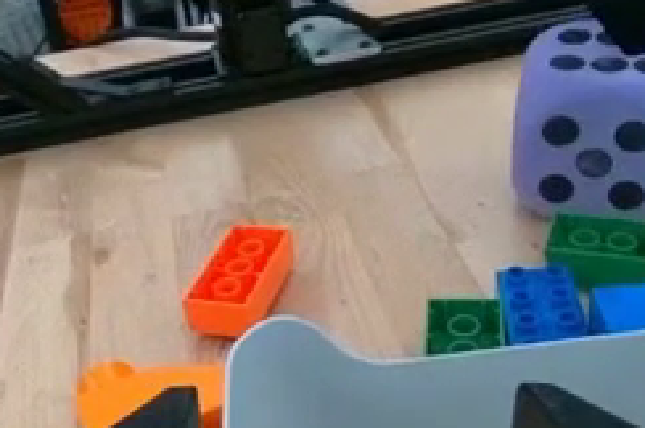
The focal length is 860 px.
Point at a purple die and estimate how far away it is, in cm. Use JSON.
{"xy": [604, 109], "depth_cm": 38.3}
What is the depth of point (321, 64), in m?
0.60
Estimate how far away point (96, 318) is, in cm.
42.5
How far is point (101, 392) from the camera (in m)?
0.34
